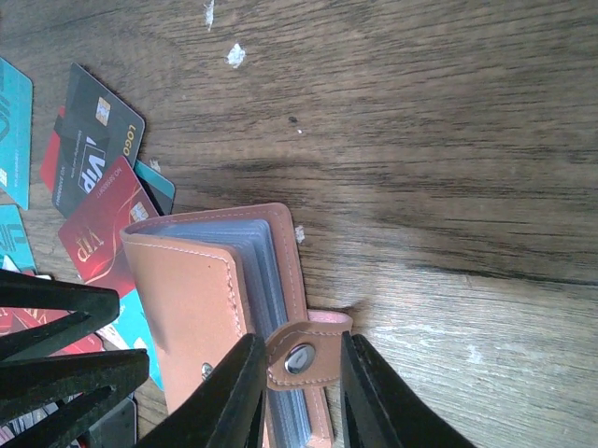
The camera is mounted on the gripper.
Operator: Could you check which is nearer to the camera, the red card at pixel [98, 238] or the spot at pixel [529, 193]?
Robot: The spot at pixel [529, 193].
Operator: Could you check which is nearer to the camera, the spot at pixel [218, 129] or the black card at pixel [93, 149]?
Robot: The spot at pixel [218, 129].
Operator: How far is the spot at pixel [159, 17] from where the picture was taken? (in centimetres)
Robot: Approx. 13.9 cm.
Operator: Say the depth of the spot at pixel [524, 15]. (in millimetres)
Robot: Approx. 85 mm.
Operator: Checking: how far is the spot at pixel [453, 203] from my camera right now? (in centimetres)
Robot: Approx. 10.3 cm.
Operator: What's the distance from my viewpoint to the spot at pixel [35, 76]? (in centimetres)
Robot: Approx. 19.0 cm.
